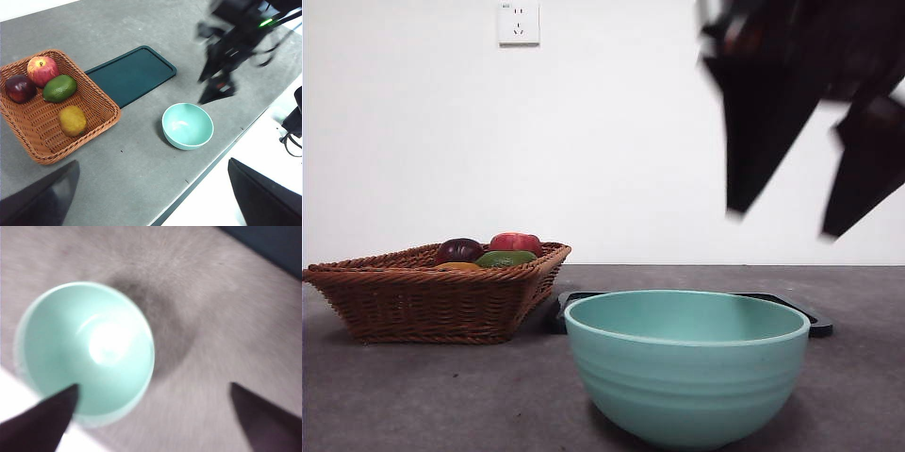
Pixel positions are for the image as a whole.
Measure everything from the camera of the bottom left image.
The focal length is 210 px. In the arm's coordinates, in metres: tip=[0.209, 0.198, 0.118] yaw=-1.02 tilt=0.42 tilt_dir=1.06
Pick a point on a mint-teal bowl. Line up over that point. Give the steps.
Mint-teal bowl: pixel (52, 320)
Where the gripper would land: (175, 366)
Error right in the picture: about -0.108 m
Error up in the picture: about 0.044 m
Picture right, in the arm's axes = (cos(yaw), sin(yaw)) = (cos(-1.02), sin(-1.02)) = (0.523, -0.852)
Picture up, in the arm's axes = (-sin(yaw), cos(yaw)) = (0.852, 0.523)
Move = error right * picture right + error up * picture up = -0.108 * (0.523, -0.852) + 0.044 * (0.852, 0.523) = (-0.019, 0.115) m
Target = tip + move = (0.209, 0.198) + (-0.019, 0.115) = (0.190, 0.313) m
Length of the move = sqrt((-0.019)^2 + 0.115^2) = 0.117 m
Lined up already (within 0.02 m)? 0.117 >= 0.02, so no
